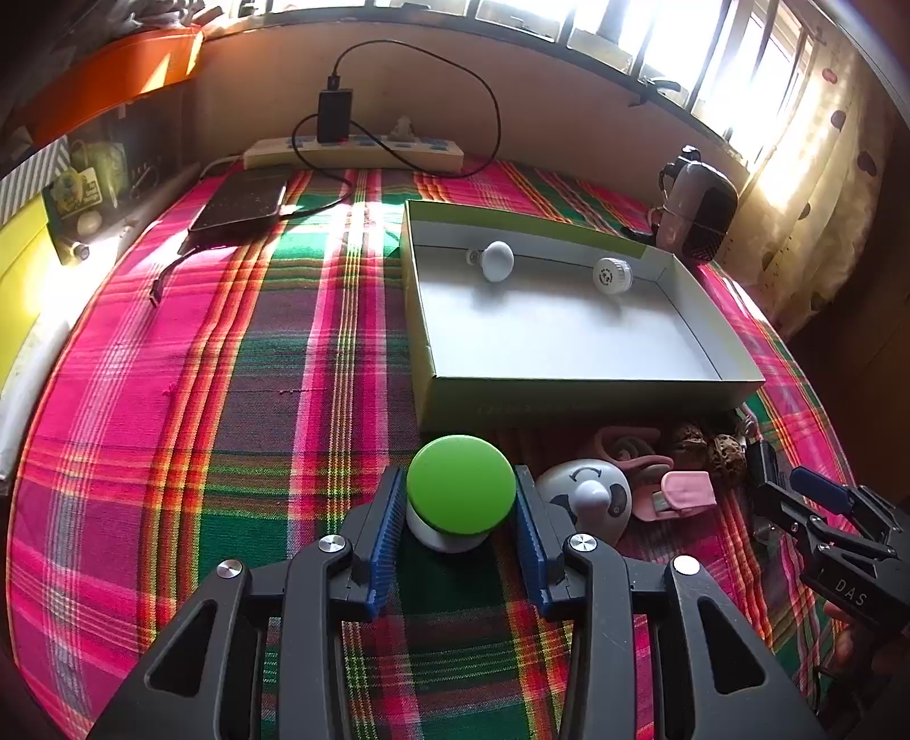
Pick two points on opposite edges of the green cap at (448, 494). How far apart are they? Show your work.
True span ≈ 3.2 cm
Edge pixels: (407, 495), (515, 493)
Apparent span = sqrt((515 - 407)^2 + (495 - 493)^2) = 108 px
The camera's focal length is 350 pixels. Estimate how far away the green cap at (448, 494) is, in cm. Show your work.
Depth = focal length * true span / apparent span = 350 * 3.2 / 108 = 10.4 cm
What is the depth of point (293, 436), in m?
0.131
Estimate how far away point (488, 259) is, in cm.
20.2
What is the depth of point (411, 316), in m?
0.160
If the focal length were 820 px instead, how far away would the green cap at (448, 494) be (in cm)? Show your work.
Depth = focal length * true span / apparent span = 820 * 3.2 / 108 = 24.3 cm
